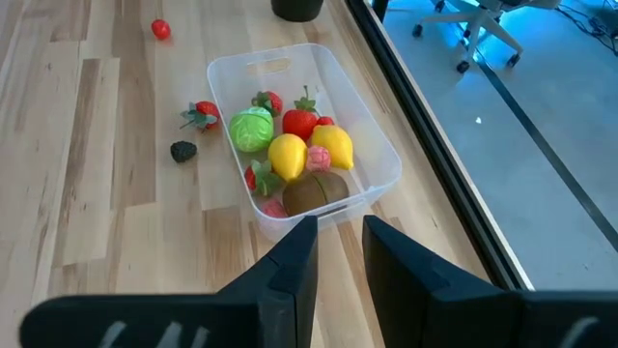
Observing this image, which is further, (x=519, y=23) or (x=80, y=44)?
(x=519, y=23)

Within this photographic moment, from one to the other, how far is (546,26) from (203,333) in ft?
9.624

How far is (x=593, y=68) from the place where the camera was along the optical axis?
2.015 metres

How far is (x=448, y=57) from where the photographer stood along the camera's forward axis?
1.890 meters

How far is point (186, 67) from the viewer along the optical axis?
42.1 centimetres

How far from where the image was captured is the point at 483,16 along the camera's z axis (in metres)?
1.826

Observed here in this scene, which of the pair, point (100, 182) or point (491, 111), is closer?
point (100, 182)

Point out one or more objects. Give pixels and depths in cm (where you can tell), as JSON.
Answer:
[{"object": "red berry", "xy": [160, 30], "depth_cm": 42.8}, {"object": "dark berry", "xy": [182, 151], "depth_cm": 33.6}, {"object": "clear tupperware", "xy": [282, 60]}, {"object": "strawberry", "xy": [200, 116], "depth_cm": 35.2}, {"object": "brown kiwi", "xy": [316, 191], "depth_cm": 30.1}]

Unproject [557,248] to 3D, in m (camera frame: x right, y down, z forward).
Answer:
(1.029, 0.307, 1.311)

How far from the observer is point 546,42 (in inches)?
82.91

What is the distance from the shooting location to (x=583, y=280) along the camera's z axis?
1.251 meters

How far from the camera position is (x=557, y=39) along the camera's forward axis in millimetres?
2135

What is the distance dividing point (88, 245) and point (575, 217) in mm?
1793

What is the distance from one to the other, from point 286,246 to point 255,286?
2.1 centimetres

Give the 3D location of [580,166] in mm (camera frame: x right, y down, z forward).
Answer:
(1349, -47, 1570)

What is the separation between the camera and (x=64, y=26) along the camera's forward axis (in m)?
0.431

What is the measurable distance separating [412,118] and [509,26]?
7.635ft

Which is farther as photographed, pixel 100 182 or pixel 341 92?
pixel 341 92
